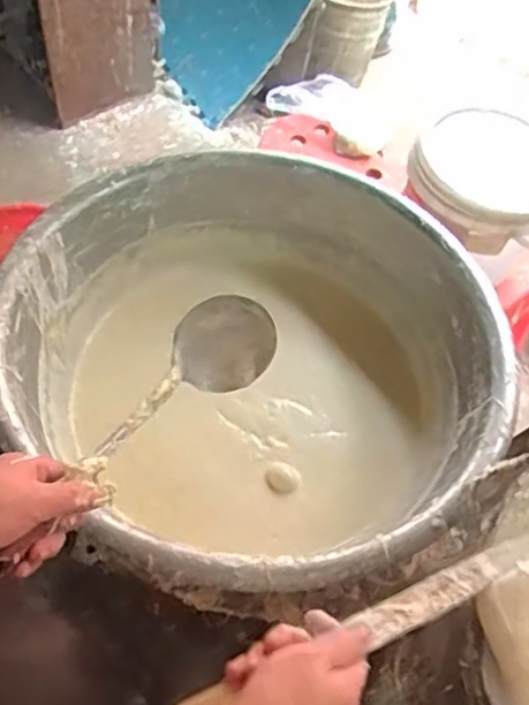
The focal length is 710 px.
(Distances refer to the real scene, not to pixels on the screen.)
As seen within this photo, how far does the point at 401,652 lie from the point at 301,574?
14.1 cm

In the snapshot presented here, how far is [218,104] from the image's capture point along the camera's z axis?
215.3 cm

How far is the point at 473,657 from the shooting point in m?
0.485

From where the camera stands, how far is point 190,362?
62.9cm

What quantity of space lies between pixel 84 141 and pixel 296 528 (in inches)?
60.08

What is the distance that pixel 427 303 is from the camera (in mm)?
980

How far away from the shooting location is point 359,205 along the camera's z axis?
3.225 ft

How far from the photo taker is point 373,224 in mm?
987

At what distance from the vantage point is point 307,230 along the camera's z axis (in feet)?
3.324

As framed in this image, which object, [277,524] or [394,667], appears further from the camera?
[277,524]

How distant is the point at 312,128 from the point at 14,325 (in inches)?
35.55

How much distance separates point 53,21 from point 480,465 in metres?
1.592

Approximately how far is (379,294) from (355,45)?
1378 mm

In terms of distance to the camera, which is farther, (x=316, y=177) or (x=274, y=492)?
(x=316, y=177)

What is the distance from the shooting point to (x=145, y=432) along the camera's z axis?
2.925ft

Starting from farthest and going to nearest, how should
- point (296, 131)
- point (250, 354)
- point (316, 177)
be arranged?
point (296, 131) > point (316, 177) > point (250, 354)

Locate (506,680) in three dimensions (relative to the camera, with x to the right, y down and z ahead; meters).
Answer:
(0.157, 0.214, 0.463)

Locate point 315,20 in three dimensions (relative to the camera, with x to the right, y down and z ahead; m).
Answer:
(0.141, -0.935, 2.008)

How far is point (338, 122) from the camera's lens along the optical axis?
1.648m

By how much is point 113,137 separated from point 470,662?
1.869m

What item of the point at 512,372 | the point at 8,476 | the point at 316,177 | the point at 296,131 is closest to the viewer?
the point at 8,476

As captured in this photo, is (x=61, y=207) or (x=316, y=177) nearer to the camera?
(x=61, y=207)

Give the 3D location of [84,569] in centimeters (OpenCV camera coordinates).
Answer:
(-32.3, 38.9, 124.9)
